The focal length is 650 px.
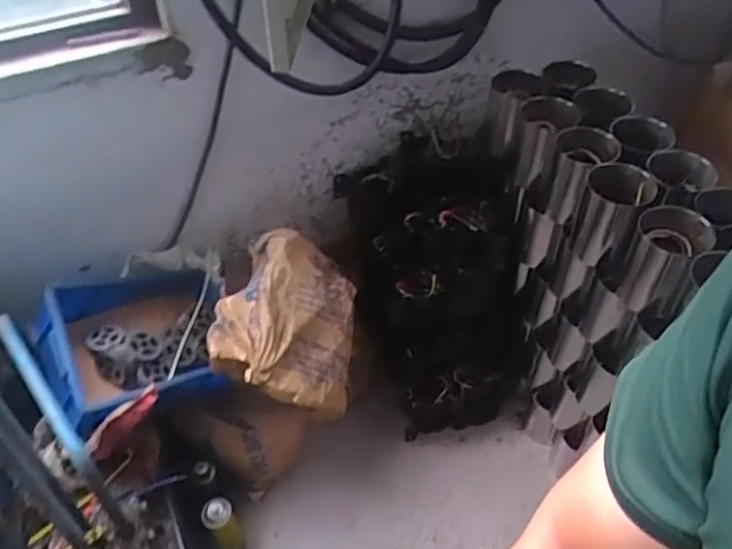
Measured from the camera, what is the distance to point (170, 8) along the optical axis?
1293 mm

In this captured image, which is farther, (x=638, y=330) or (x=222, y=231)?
(x=222, y=231)

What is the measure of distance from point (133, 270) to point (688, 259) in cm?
116.2

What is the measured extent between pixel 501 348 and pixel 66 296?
1.039m

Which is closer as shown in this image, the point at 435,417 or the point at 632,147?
the point at 632,147

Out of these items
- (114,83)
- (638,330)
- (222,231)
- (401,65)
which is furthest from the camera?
(222,231)

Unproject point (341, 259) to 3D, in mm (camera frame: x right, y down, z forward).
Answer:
(-73, -45, 1938)

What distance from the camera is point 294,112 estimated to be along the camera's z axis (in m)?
1.495

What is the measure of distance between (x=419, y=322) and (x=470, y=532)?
508mm

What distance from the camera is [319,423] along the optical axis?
1.670m

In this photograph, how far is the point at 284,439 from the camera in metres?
1.626

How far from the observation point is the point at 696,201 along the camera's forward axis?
44.38 inches

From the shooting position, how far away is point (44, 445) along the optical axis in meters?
1.306

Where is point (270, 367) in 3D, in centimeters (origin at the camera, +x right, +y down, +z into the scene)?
(-20.2, 19.5, 136.2)

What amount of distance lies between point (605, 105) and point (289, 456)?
109.8 cm

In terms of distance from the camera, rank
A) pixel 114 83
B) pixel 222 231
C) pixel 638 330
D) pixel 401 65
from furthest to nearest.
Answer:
pixel 222 231, pixel 401 65, pixel 114 83, pixel 638 330

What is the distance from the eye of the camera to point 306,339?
1.433 metres

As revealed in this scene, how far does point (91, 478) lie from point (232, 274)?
2.572 feet

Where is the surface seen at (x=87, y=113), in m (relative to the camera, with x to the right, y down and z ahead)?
(-0.580, -0.334, 1.343)

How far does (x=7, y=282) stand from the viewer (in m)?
1.512

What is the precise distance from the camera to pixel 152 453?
1494 mm

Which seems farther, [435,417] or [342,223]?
[342,223]

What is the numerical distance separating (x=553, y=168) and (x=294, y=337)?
64.9cm
